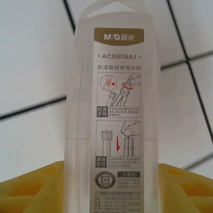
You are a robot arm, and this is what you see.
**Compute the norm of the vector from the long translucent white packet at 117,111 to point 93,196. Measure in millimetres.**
around 38 mm

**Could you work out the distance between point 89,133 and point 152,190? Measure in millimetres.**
around 40 mm

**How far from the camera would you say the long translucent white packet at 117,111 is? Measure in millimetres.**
around 78 mm

